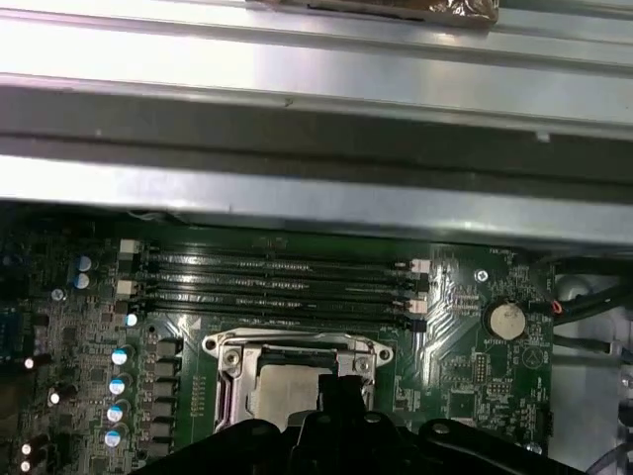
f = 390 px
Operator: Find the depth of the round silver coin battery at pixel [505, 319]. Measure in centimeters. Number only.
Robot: 21.2
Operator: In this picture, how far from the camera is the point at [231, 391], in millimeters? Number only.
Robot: 204
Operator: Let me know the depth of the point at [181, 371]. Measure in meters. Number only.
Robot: 0.208
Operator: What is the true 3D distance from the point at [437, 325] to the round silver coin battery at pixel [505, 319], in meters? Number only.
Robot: 0.037
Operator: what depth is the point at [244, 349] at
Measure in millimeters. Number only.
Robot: 205
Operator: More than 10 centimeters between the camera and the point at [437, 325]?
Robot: yes
